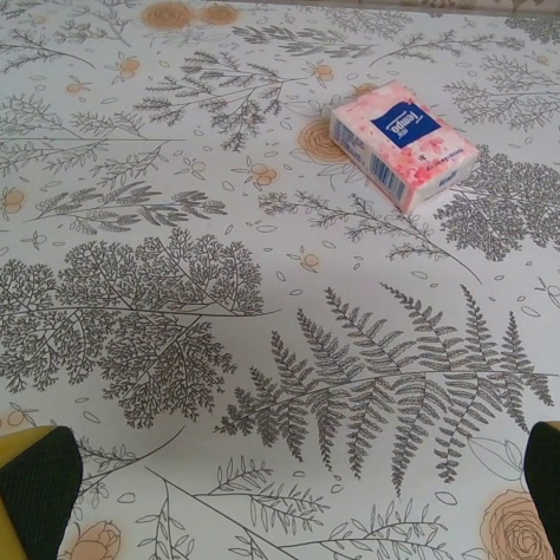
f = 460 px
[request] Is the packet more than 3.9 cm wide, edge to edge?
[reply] yep
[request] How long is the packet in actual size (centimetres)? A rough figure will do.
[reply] 8
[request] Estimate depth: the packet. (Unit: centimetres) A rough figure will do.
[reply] 26
